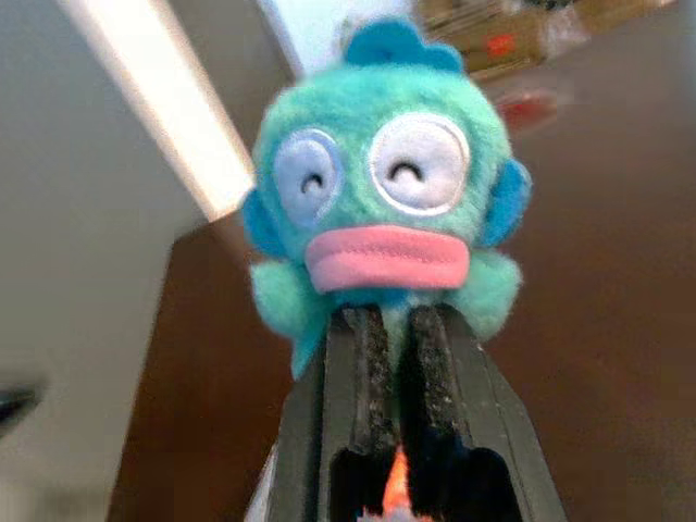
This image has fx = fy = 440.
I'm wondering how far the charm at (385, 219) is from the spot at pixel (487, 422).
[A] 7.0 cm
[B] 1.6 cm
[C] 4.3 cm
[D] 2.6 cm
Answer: [C] 4.3 cm
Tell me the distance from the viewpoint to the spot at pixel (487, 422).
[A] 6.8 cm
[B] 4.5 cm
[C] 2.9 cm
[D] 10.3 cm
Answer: [A] 6.8 cm
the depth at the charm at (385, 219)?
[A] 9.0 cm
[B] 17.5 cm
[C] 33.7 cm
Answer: [A] 9.0 cm
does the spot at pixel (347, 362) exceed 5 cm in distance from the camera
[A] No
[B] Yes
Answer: [B] Yes
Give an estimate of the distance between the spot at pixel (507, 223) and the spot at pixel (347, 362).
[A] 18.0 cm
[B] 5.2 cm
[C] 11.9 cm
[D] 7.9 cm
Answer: [B] 5.2 cm
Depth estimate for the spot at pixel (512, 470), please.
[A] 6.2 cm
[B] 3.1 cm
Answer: [A] 6.2 cm
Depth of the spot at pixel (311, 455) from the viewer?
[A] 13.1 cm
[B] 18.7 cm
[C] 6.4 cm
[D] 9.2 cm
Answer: [C] 6.4 cm
